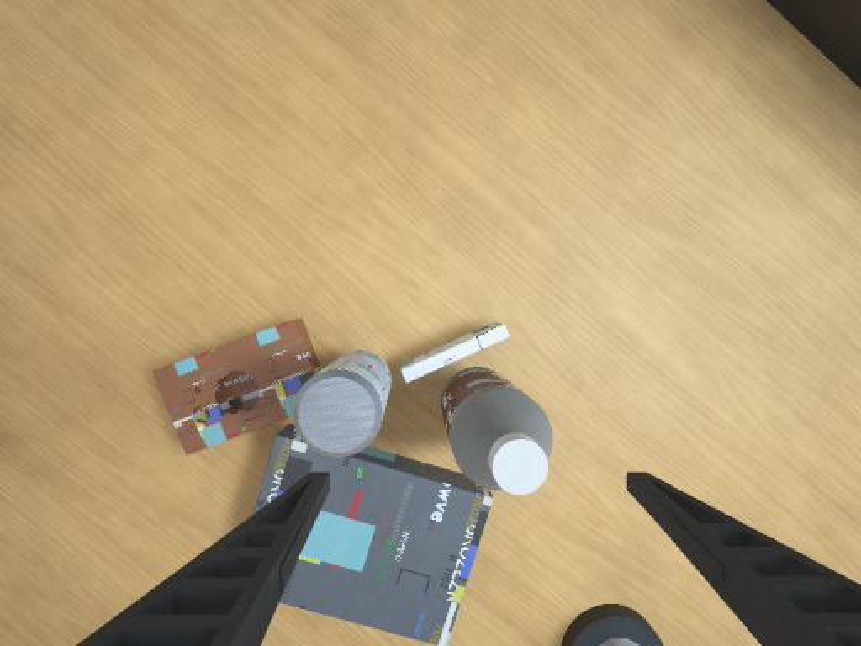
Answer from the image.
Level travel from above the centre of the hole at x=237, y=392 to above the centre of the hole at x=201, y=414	3.4 cm
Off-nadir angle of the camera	3 deg
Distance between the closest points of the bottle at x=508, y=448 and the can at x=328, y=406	4.5 cm
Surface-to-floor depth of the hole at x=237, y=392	1.6 cm
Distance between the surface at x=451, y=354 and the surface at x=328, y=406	12.3 cm
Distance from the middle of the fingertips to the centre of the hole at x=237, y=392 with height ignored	16.0 cm
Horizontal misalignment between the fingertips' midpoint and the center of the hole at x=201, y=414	19.2 cm
